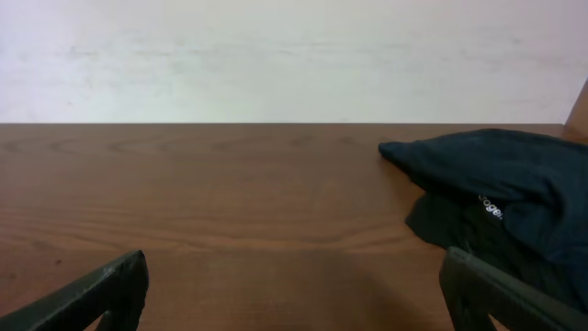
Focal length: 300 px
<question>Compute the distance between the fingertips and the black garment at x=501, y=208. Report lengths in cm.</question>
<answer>31.3 cm</answer>
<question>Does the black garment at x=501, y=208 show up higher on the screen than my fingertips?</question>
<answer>yes</answer>
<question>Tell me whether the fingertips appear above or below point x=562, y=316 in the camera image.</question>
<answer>above</answer>
